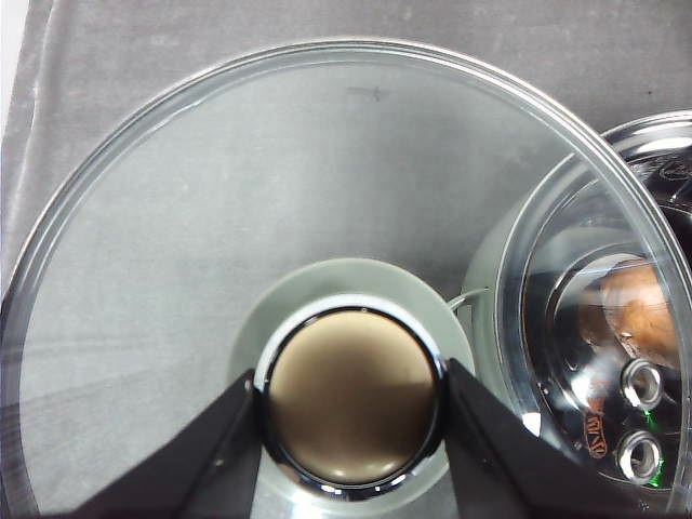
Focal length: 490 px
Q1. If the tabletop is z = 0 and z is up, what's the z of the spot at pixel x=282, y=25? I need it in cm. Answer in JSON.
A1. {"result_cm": 0.0}

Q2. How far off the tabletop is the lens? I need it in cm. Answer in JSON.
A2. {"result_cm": 40.1}

